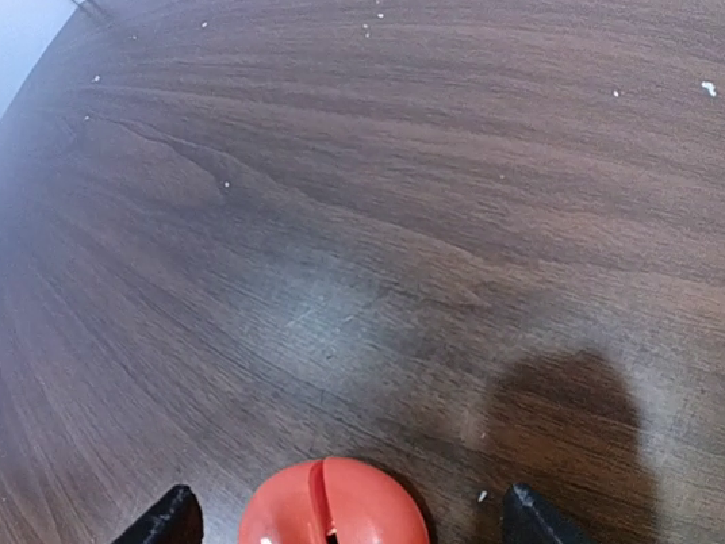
From where this photo was taken, how far away is the spot at (x=302, y=23) in cm? No need to be exact. Leave out the unit.
=> 21
The spot at (x=3, y=537) vs the spot at (x=336, y=436), which is nearer the lens?
=> spot at (x=336, y=436)
Between the spot at (x=214, y=71) and the spot at (x=295, y=345), what's closest to the camera?
=> spot at (x=295, y=345)
From the viewpoint of this shot, is the spot at (x=387, y=356) under 20 cm away? Reply YES or NO.
=> YES.
Not the pixel distance, the real one: how far is the spot at (x=295, y=345) from the spot at (x=302, y=23) in cm? No need to be exact. Leave out the unit.
=> 16
